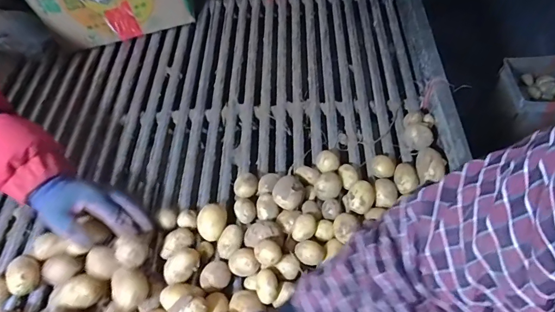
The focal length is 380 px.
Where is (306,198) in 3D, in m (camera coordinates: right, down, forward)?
(0.047, 0.066, 0.588)

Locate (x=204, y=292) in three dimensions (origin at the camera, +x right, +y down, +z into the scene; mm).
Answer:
(-94, 180, 525)

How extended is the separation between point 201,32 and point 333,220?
0.512 metres

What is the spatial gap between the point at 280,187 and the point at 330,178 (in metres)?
0.077

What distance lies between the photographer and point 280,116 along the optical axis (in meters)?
0.693

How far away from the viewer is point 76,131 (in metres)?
0.736

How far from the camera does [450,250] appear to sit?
10.62 inches

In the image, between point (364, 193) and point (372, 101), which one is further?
point (372, 101)

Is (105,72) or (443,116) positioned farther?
(105,72)

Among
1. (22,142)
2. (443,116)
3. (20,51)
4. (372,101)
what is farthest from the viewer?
(20,51)

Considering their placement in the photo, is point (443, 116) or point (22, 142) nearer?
point (22, 142)

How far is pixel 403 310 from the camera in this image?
12.28 inches

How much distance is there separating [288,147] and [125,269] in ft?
0.986

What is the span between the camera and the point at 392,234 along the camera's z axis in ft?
1.068

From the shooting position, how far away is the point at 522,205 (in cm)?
21.9

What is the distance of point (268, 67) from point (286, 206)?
31.8 cm

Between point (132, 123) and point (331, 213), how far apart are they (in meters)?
0.408

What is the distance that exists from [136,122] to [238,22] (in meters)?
0.319

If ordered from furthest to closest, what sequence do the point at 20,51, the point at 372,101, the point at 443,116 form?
the point at 20,51 → the point at 372,101 → the point at 443,116

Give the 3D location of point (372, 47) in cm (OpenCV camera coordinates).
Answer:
(19.9, -22.5, 75.7)

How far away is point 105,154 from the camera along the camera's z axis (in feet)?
2.218

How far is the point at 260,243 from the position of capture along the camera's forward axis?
1.648ft

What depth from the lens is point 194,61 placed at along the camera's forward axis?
78.5cm
